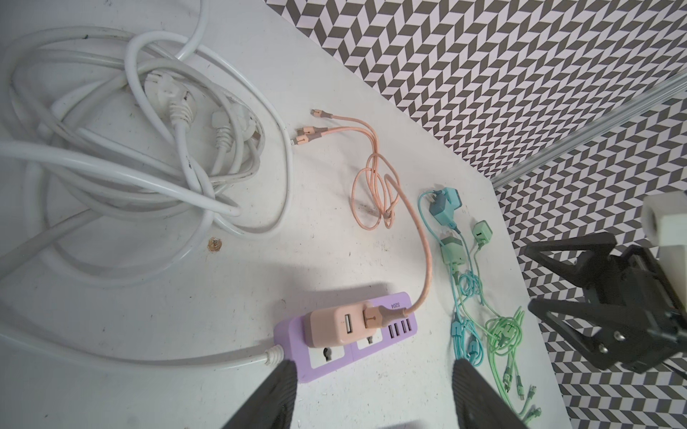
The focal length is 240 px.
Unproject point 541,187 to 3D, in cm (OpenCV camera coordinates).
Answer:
(56.0, -15.4, 79.2)

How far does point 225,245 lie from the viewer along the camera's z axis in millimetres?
213

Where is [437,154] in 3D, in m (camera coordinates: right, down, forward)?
(0.169, -0.193, 0.607)

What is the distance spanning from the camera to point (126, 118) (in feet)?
0.64

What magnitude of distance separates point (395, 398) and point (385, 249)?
0.567 feet

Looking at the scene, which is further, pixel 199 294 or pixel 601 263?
pixel 601 263

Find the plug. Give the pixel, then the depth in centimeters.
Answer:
(335, 326), 17.3 centimeters

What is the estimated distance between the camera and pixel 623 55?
1.709 ft

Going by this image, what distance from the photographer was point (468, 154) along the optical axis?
743mm

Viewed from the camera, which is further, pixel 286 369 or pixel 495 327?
pixel 495 327

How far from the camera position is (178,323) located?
0.17 meters

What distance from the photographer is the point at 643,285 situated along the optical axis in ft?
0.69

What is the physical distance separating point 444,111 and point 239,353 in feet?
2.08

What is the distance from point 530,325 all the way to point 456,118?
1.760 ft

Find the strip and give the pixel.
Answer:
(293, 353)

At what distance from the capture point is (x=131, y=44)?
19.0 centimetres

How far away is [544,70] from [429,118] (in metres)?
0.26

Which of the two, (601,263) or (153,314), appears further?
(601,263)

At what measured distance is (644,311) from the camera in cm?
19.2
